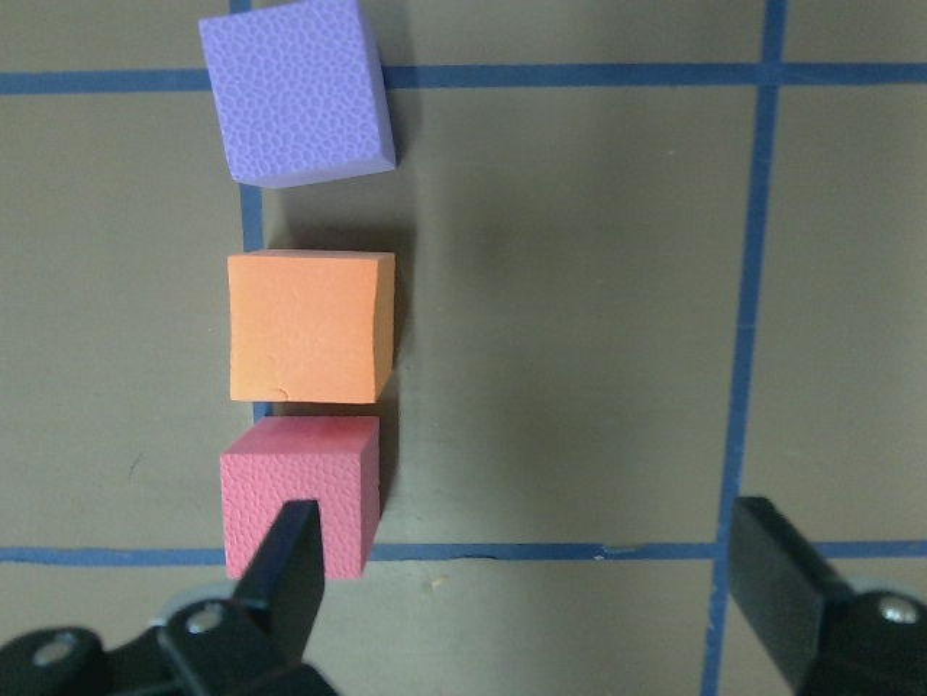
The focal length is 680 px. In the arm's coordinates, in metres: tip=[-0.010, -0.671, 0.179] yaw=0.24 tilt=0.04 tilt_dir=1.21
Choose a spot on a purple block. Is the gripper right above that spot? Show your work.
Purple block: pixel (294, 68)
Where the gripper would land: (499, 359)
Offset right in the picture: about -0.077 m
Offset up in the picture: about 0.124 m
Picture right, in the arm's axes = (cos(yaw), sin(yaw)) = (cos(0.24), sin(0.24)) = (0.971, 0.238)
Picture up, in the arm's axes = (-sin(yaw), cos(yaw)) = (-0.238, 0.971)
Move = offset right * picture right + offset up * picture up = -0.077 * (0.971, 0.238) + 0.124 * (-0.238, 0.971) = (-0.104, 0.102) m
New position = tip + move = (-0.010, -0.671) + (-0.104, 0.102) = (-0.114, -0.569) m
Length of the move = sqrt((-0.104)^2 + 0.102^2) = 0.146 m
Lined up (within 0.02 m)? 0.146 >= 0.02, so no
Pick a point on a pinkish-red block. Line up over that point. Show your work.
Pinkish-red block: pixel (291, 457)
Where the gripper would land: (499, 359)
Offset right in the picture: about -0.091 m
Offset up in the picture: about -0.029 m
Picture right, in the arm's axes = (cos(yaw), sin(yaw)) = (cos(0.24), sin(0.24)) = (0.971, 0.238)
Picture up, in the arm's axes = (-sin(yaw), cos(yaw)) = (-0.238, 0.971)
Move = offset right * picture right + offset up * picture up = -0.091 * (0.971, 0.238) + (-0.029) * (-0.238, 0.971) = (-0.081, -0.050) m
New position = tip + move = (-0.010, -0.671) + (-0.081, -0.050) = (-0.091, -0.721) m
Length of the move = sqrt((-0.081)^2 + (-0.050)^2) = 0.095 m
Lined up to begin with (within 0.02 m)? 0.095 >= 0.02, so no
